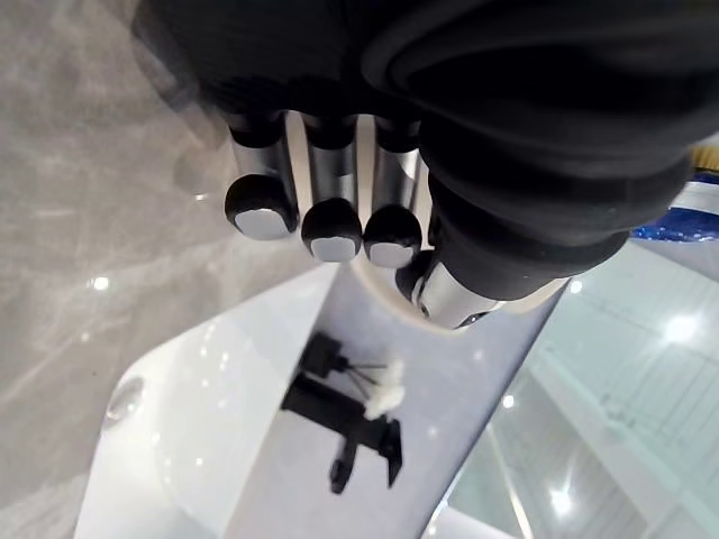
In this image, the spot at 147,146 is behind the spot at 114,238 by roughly 2.0 centimetres.
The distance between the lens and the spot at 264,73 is 7.0 centimetres.
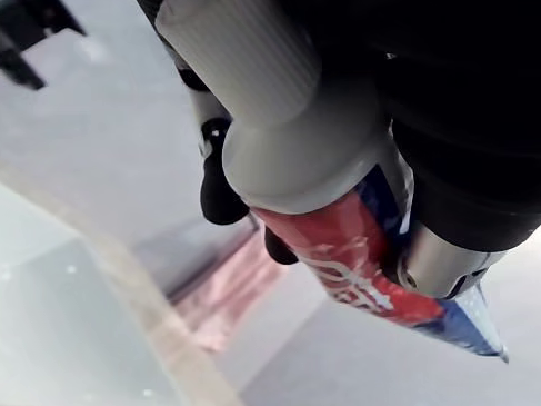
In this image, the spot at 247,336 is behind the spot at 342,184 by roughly 103.0 centimetres.
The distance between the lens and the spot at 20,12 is 35.0 centimetres.
